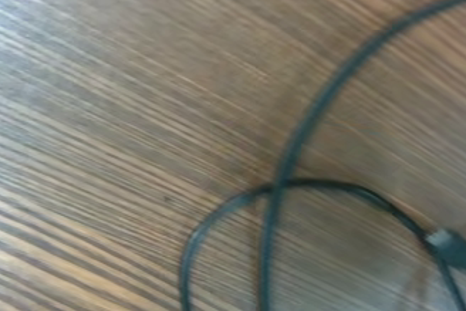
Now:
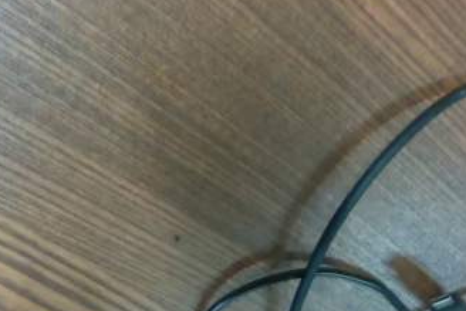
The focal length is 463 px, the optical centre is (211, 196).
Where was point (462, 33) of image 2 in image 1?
out of view
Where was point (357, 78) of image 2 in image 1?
[310, 29]
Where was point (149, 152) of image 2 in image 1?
[129, 120]
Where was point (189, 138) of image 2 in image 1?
[163, 103]
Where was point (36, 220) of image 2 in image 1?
[38, 193]
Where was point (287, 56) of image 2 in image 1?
[240, 17]
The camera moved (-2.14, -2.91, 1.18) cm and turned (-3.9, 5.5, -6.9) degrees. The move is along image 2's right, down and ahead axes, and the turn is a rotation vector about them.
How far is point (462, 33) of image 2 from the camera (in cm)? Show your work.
In image 1: out of view, so can't triangulate
Depth by eye ~ 16.0 cm
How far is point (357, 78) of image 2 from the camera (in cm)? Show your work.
In image 1: (310, 29)
Lens distortion: small
Corrected for the turn = (310, 29) rotated by (3.9, -5.5, 6.9) degrees = (288, 7)
Shift in y = 7 - 78 = -71 px
Pixels from centre = 7 - 196 = -189 px
Depth = (focal length * move down - pixels from centre * move ahead) / shift = (463 * (-2.91) - (-189) * 1.18) / (-71) = (-1347.33 - (-223.02)) / (-71) = -1124.31 / (-71) = 15.8 cm
